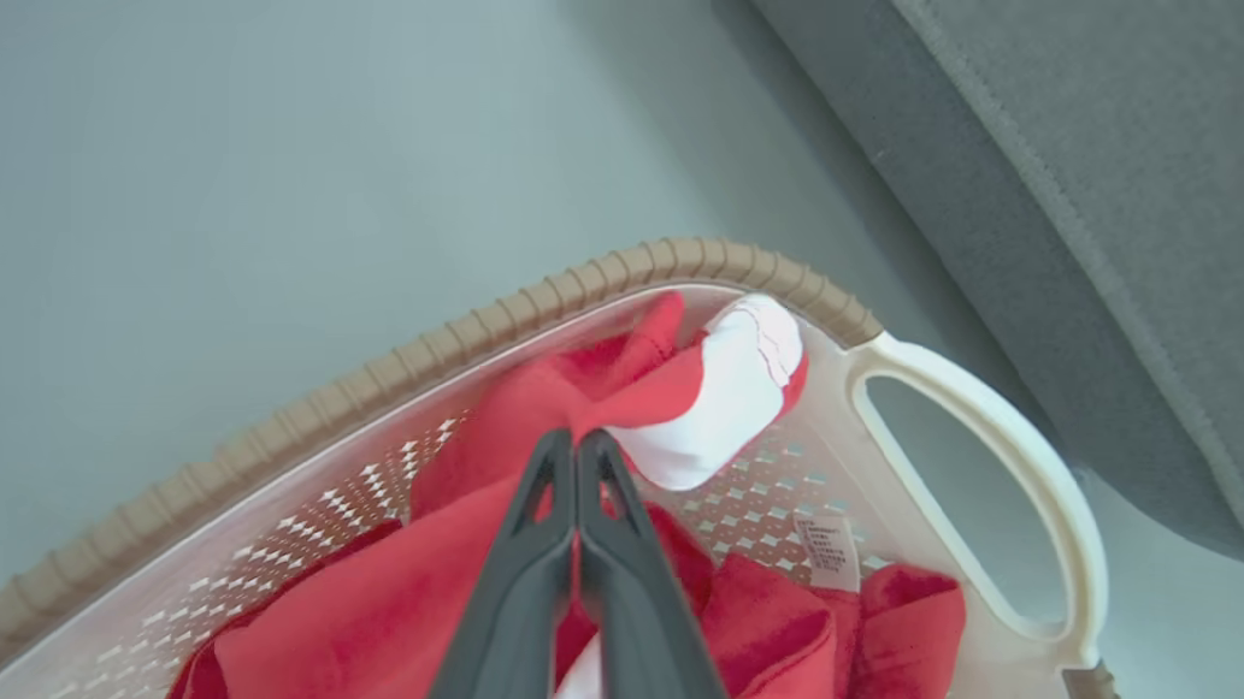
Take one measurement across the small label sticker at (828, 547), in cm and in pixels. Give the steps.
Physical size ≈ 2.2 cm
Edges: (821, 513), (838, 588)
Size in the image = √((838 - 821)² + (588 - 513)²) = 77 px
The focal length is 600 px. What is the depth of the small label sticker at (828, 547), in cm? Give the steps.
Distance from the camera = focal length · physical size / size in the image = 600 · 2.2 / 77 = 17.1 cm
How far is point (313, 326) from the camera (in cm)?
20.6
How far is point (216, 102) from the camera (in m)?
0.209
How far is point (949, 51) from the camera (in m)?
0.208
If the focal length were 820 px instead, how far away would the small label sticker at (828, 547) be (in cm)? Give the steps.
Distance from the camera = focal length · physical size / size in the image = 820 · 2.2 / 77 = 23.4 cm
